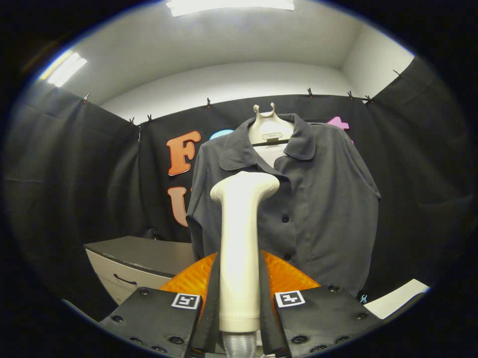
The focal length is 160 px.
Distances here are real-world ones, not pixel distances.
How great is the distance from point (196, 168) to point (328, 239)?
0.364 metres

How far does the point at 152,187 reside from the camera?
1.138 meters

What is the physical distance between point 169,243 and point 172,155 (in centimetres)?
78.0

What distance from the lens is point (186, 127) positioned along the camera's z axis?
3.818 ft

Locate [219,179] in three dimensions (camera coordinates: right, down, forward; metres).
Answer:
(-0.044, 0.000, 0.365)

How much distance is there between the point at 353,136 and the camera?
923 millimetres

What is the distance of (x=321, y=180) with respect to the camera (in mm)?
322

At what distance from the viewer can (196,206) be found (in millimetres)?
316

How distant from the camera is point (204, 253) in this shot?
0.289 m

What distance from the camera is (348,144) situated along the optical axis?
32.5 cm

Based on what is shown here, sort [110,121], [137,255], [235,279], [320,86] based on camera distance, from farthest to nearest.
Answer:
[320,86], [110,121], [137,255], [235,279]

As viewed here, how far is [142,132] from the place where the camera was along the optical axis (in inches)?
47.82

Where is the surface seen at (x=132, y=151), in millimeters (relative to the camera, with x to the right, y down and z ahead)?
(-861, -271, 1099)

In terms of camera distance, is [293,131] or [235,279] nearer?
[235,279]

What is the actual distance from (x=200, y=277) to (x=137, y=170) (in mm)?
1321

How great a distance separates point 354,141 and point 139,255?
139.6 centimetres

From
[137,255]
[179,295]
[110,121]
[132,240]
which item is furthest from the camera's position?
[110,121]

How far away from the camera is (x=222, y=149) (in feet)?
1.299

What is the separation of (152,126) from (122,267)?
129.7cm

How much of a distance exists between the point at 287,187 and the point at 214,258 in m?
0.243

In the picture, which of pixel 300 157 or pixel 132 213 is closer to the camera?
pixel 300 157

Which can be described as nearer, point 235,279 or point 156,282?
point 235,279

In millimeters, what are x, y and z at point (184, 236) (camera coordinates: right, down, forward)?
(-401, 476, 1068)
